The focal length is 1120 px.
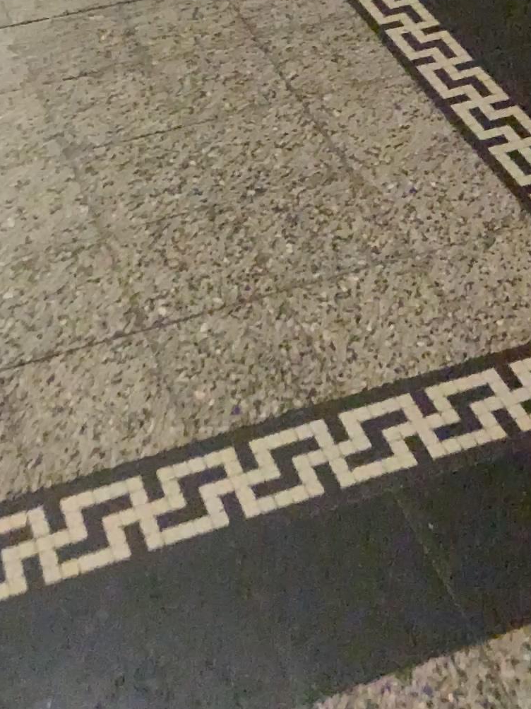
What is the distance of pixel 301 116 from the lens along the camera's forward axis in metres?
1.83

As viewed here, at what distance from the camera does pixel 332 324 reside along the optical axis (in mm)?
1527

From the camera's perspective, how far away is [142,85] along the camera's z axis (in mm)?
1880

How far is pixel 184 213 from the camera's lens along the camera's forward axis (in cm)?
167

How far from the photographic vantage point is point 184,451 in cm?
139

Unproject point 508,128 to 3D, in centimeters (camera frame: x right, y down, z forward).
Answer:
(39, -36, 181)

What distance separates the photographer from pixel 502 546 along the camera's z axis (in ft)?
4.32

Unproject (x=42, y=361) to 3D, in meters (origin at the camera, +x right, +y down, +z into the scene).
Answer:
(-0.30, 0.01, 1.48)

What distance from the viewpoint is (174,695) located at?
46.9 inches

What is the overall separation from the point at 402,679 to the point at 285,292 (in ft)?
1.83

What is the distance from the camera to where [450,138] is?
70.7 inches

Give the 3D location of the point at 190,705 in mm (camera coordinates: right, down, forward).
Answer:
(-78, 355, 1184)

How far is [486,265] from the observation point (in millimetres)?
1604
